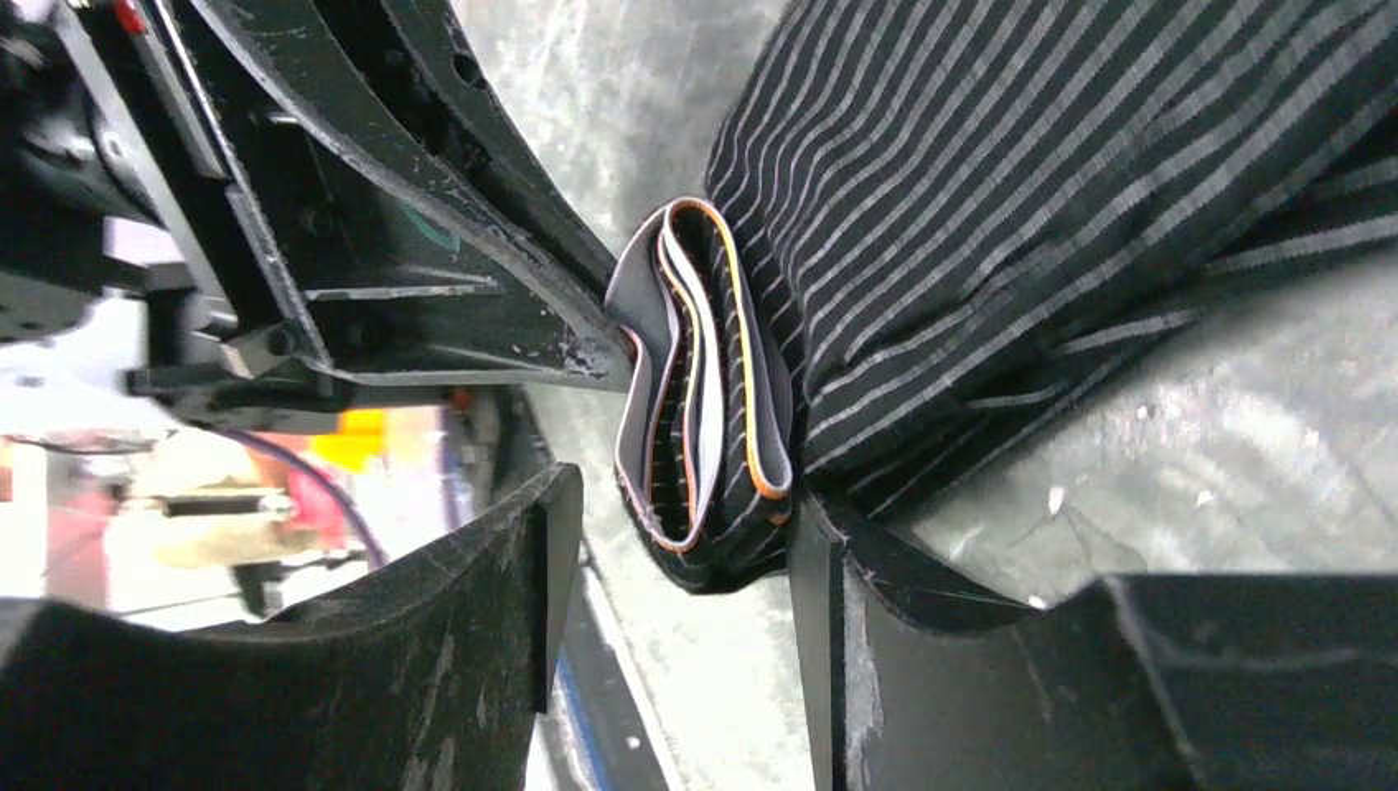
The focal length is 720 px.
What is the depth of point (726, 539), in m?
0.14
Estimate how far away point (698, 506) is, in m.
0.14
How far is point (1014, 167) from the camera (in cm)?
9.8
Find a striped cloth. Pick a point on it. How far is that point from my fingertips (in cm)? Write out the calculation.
Where the fingertips would meet: pixel (684, 482), depth ≈ 14.9 cm
Striped cloth: pixel (1021, 173), depth ≈ 9.7 cm
Forward = object depth - fingertip depth = 9.7 - 14.9 = -5.2 cm
Right of the fingertips ≈ 4.8 cm
Down from the fingertips ≈ -4.8 cm
Distance = √(forward² + right² + down²) = √((-5.2)² + 4.8² + (-4.8)²) = 8.6 cm
